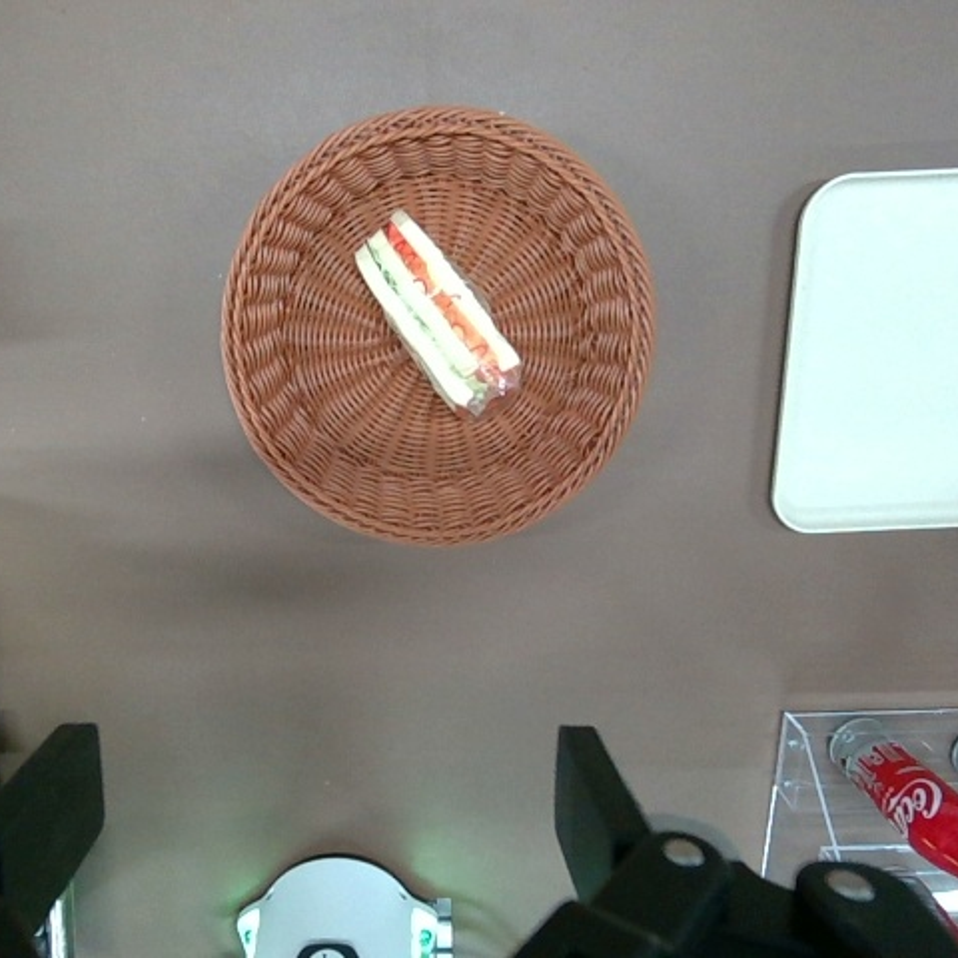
Prompt: In the wrist camera image, what side-to-side and up-down translation aligns the tool tip with the sandwich at <436, 314>? Reply in plain English.
Response: It needs 0.041 metres right and 0.106 metres up.

Prompt: aim check on the basket at <308, 400>, tolerance 0.05 metres
Response: no

Prompt: What's the approach distance from the fingertips to the sandwich at <436, 314>? Reply in plain English.
Response: 0.339 metres ahead.

